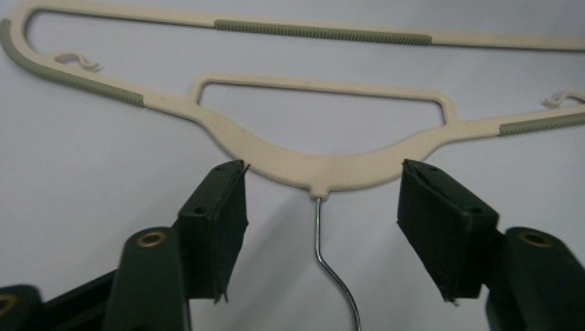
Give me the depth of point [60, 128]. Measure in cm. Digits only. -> 16.1
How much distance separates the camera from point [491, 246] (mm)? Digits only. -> 71
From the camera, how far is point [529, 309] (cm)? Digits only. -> 5.3
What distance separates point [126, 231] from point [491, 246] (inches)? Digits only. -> 5.5
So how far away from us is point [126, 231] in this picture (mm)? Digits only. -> 135
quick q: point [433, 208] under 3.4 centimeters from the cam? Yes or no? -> no
